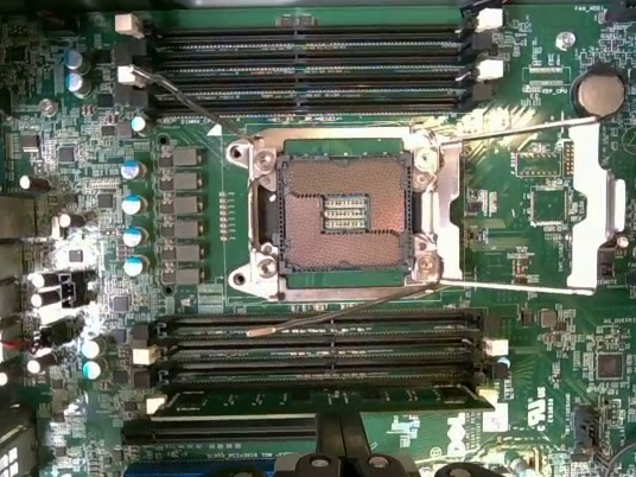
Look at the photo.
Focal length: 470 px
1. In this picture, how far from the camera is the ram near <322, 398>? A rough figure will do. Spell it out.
Eight inches.
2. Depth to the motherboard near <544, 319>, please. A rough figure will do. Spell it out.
Eight inches.
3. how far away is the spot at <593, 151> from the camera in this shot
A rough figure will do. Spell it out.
Six inches.
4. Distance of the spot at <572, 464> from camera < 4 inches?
No.
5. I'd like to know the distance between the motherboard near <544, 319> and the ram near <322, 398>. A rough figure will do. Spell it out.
Four inches.
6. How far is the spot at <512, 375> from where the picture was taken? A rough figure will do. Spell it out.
Eight inches.
